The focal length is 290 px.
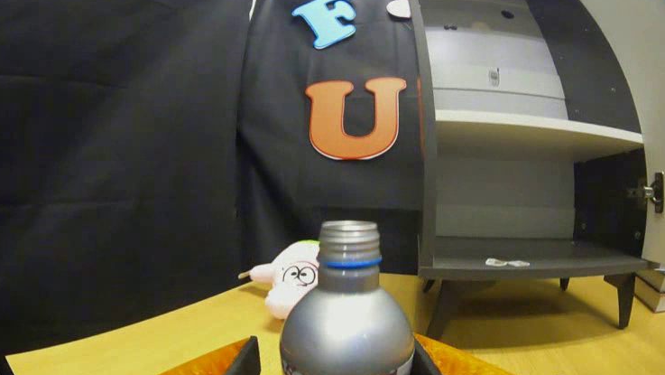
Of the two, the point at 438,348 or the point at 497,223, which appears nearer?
the point at 438,348

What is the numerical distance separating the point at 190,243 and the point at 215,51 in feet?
2.389

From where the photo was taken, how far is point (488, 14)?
1.820 ft

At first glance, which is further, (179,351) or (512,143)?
(512,143)

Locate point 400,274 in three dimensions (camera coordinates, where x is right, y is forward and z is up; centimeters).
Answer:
(17.8, 70.8, -25.5)

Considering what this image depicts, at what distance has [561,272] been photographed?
0.251m

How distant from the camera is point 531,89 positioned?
51.6 centimetres

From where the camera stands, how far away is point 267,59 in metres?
0.926

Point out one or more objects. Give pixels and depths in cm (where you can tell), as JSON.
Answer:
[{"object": "bottle", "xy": [344, 369]}, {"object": "soft toy", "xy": [288, 276], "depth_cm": 43.8}]

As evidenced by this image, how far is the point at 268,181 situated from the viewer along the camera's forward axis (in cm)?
87.4

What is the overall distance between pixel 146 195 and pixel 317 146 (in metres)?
0.517

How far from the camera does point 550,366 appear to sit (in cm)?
21.4

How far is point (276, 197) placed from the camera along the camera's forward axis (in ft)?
2.844

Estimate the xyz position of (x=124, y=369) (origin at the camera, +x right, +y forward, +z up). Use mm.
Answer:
(-275, 227, -256)

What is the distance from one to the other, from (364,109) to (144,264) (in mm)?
805

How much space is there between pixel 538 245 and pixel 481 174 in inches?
7.61

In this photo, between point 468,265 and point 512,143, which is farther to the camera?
point 512,143

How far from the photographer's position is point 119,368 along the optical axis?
0.225 meters
